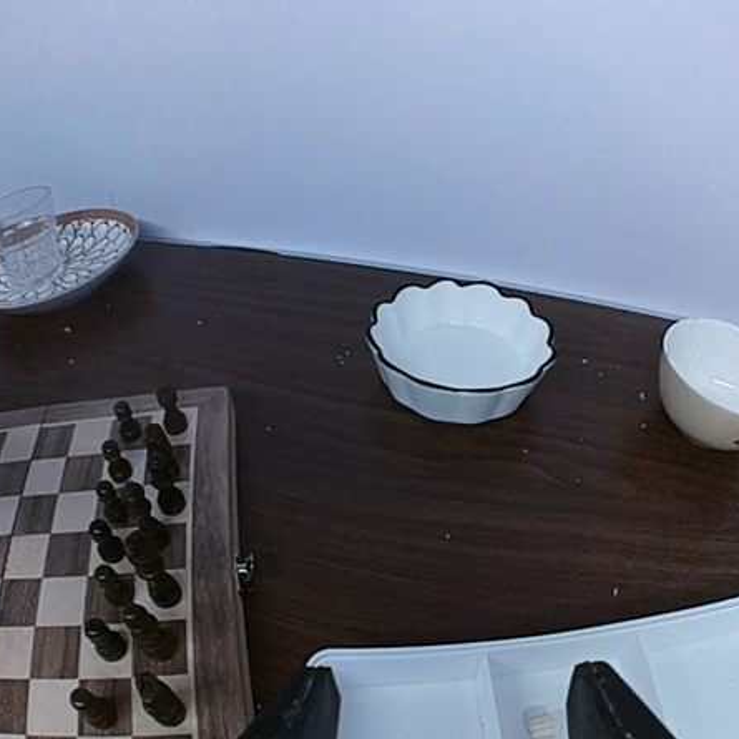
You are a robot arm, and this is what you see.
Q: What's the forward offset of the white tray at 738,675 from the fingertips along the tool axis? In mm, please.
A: 117 mm
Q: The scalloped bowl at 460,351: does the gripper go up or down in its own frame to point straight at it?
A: down
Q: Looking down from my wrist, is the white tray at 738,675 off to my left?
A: no
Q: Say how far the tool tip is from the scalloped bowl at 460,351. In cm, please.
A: 37.3 cm
